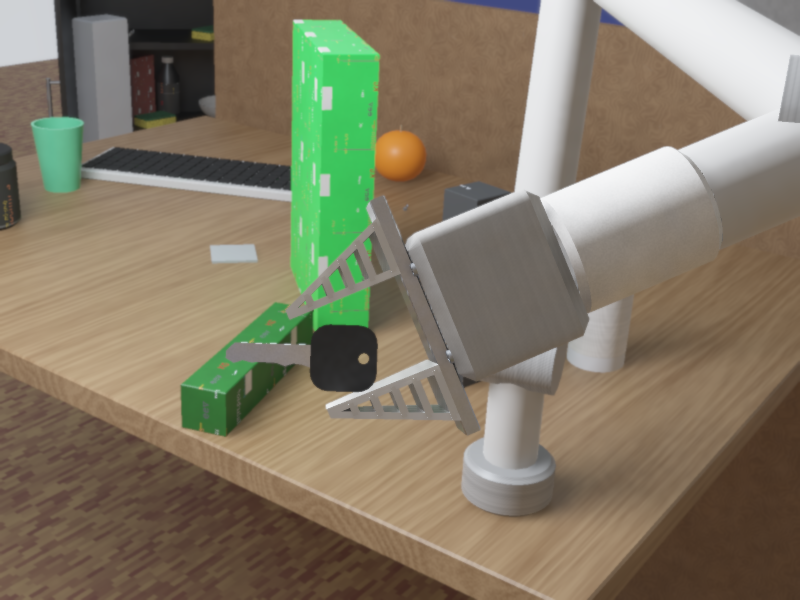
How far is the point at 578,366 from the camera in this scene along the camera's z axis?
1.06 metres

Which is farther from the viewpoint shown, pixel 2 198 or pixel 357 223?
pixel 2 198

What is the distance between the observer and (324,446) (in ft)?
2.94

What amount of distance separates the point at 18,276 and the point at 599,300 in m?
0.95

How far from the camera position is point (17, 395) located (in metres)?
2.52

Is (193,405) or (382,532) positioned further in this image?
(193,405)

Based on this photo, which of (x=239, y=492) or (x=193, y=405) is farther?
(x=239, y=492)

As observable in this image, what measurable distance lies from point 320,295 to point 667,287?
44.2 centimetres

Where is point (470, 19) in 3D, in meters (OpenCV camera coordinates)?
(0.105, -0.420, 1.606)

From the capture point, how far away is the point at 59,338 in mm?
1062

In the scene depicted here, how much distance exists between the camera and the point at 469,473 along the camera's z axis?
0.82 metres

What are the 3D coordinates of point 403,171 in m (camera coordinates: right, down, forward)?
(0.005, -0.189, 1.583)

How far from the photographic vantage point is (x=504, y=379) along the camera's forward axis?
783 mm

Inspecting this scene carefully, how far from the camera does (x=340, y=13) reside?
5.715 ft

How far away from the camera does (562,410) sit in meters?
0.98

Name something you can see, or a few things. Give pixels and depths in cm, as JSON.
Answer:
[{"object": "box", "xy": [332, 159], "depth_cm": 102.3}, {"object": "key", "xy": [322, 356], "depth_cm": 39.7}]

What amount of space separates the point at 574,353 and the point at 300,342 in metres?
0.27

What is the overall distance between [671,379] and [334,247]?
35.4 cm
